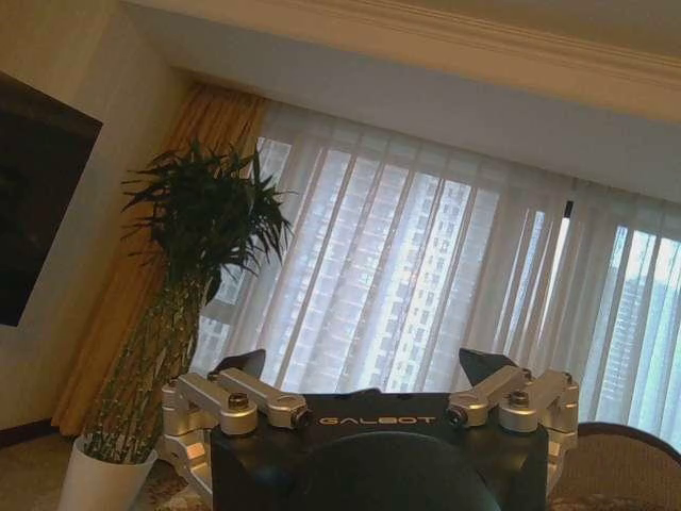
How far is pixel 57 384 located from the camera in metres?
2.380

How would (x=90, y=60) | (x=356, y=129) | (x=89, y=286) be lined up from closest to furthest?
1. (x=90, y=60)
2. (x=89, y=286)
3. (x=356, y=129)

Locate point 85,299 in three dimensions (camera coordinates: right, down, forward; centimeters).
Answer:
(-146.6, 21.5, 238.8)

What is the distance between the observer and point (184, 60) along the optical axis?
2340 millimetres

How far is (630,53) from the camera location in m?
1.608

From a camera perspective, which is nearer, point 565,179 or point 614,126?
point 614,126

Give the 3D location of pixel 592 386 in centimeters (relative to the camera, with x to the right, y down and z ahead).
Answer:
(140.2, 69.8, 232.5)

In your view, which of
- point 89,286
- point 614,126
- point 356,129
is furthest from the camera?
point 356,129

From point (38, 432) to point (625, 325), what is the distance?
336.4 centimetres

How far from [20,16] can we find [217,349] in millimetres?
1960

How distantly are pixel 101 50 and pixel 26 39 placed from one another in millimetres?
358

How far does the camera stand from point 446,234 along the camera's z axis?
252.4cm

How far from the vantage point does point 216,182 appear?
1790 mm

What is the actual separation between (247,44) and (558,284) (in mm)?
2127

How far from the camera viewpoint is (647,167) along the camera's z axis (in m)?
1.961

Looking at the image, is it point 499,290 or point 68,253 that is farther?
point 499,290

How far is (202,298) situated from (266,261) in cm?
62.9

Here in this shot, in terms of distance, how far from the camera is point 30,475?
1.983m

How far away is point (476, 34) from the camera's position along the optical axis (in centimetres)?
170.1

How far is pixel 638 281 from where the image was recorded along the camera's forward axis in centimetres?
240.7

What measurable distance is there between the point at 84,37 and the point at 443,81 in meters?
1.682

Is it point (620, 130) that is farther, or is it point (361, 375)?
point (361, 375)

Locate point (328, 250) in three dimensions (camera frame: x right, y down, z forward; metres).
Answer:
(-0.081, -0.069, 2.569)
